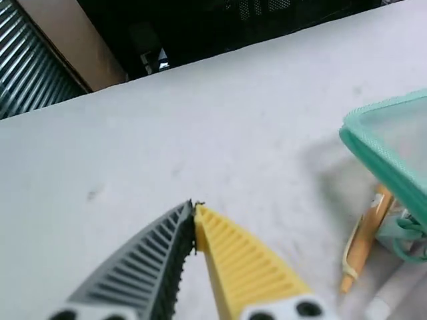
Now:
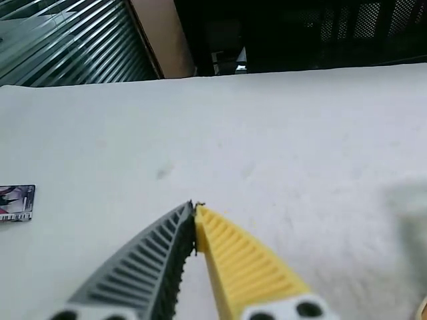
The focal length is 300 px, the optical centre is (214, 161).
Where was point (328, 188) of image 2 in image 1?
[254, 166]
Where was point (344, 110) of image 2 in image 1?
[258, 88]
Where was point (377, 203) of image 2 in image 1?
[297, 168]
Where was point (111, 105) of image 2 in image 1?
[32, 135]
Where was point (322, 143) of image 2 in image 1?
[243, 125]
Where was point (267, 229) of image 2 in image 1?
hidden
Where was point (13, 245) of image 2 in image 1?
out of view
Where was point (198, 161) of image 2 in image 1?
[130, 171]
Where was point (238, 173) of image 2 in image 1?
[171, 172]
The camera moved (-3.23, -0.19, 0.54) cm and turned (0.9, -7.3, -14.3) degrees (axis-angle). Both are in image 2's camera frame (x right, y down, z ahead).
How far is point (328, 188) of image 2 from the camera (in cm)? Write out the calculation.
Same point in image 1: (254, 166)
Lens distortion: small
With the camera's turn undone = (254, 166) rotated by (-0.9, 7.3, 14.3) degrees = (290, 186)
Shift in x = 290 - 328 = -38 px
Pixels from centre = 290 - 214 = 76 px
Depth = (focal length * move right - pixels from centre * move ahead) / shift = (300 * (-3.23) - 76 * 0.54) / (-38) = (-969 - 41.04) / (-38) = -1010.04 / (-38) = 26.6 cm
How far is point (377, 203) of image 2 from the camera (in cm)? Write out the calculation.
Same point in image 1: (297, 168)
Lens distortion: small
With the camera's turn undone = (297, 168) rotated by (-0.9, 7.3, 14.3) degrees = (334, 199)
Shift in x = 334 - 377 = -43 px
Pixels from centre = 334 - 214 = 120 px
Depth = (focal length * move right - pixels from centre * move ahead) / shift = (300 * (-3.23) - 120 * 0.54) / (-43) = (-969 - 64.8) / (-43) = -1033.8 / (-43) = 24.0 cm
